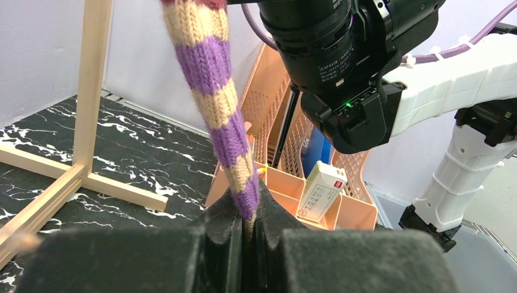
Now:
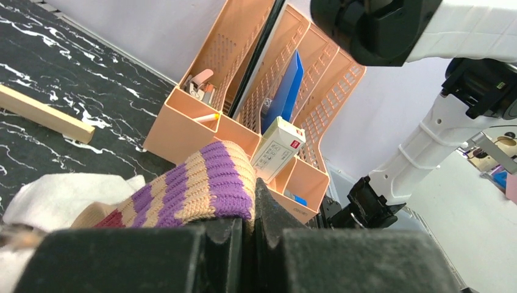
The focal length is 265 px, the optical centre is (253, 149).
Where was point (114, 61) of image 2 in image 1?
[169, 132]
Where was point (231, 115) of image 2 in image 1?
[275, 165]
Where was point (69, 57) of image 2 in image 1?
[137, 138]
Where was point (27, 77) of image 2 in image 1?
[112, 163]
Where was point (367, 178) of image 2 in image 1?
[412, 207]
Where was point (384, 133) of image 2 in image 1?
[426, 151]
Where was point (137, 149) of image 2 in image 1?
[201, 208]
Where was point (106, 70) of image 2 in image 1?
[165, 142]
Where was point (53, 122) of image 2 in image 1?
[137, 198]
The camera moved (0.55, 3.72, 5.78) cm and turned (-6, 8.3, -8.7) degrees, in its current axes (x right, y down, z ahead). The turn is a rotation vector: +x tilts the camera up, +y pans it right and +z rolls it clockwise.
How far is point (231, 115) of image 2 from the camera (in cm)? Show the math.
In image 1: (275, 165)
Lens distortion: small
Without the rotation = (275, 165) rotated by (6, -8.3, 8.7) degrees = (236, 138)
Shift in y = 138 - 115 = 23 px
Pixels from centre = 138 - 149 = -11 px
Depth = (focal length * move down - pixels from centre * move ahead) / shift = (265 * 3.72 - (-11) * 5.78) / 23 = (985.8 - (-63.58)) / 23 = 1049.38 / 23 = 45.6 cm
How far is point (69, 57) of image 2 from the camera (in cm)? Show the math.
In image 1: (137, 138)
Lens distortion: small
Without the rotation = (137, 138) rotated by (6, -8.3, 8.7) degrees = (91, 86)
Shift in y = 86 - 57 = 29 px
Pixels from centre = 86 - 149 = -63 px
Depth = (focal length * move down - pixels from centre * move ahead) / shift = (265 * 3.72 - (-63) * 5.78) / 29 = (985.8 - (-364.14)) / 29 = 1349.94 / 29 = 46.5 cm
